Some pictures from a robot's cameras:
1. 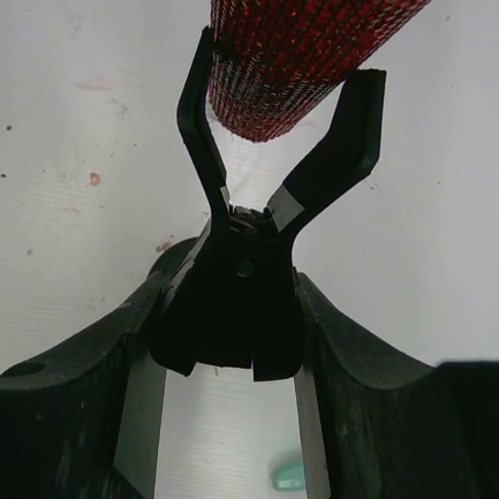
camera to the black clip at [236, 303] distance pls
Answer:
approximately 11.6 cm
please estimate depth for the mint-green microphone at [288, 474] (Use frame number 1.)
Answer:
approximately 36.0 cm
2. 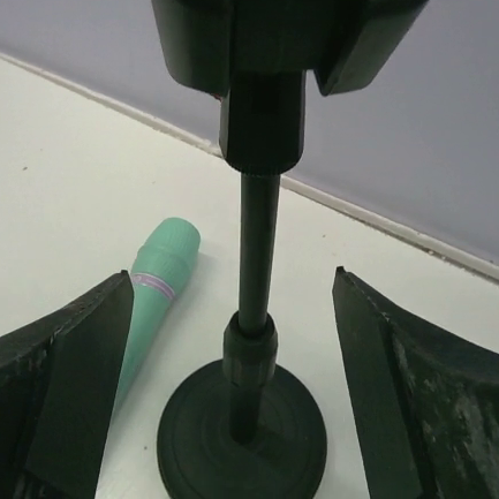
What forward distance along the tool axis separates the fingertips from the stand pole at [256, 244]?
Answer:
approximately 0.6 cm
